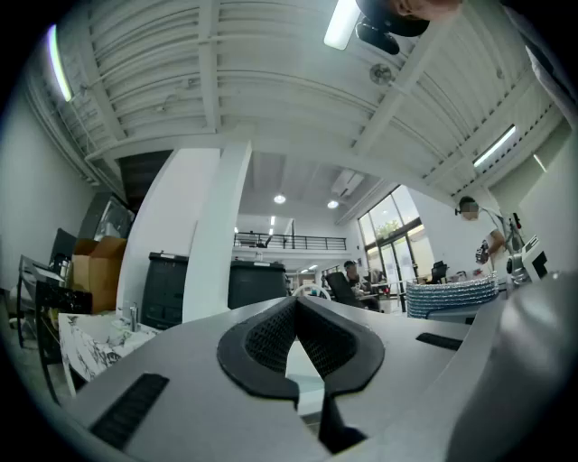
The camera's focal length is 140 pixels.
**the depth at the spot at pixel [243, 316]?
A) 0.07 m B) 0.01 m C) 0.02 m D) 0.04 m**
A

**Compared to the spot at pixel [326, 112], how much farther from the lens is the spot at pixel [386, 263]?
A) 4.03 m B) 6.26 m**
A

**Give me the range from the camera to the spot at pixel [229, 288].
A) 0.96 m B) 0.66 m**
A

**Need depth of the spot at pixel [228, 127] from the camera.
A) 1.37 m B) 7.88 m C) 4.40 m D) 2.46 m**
A

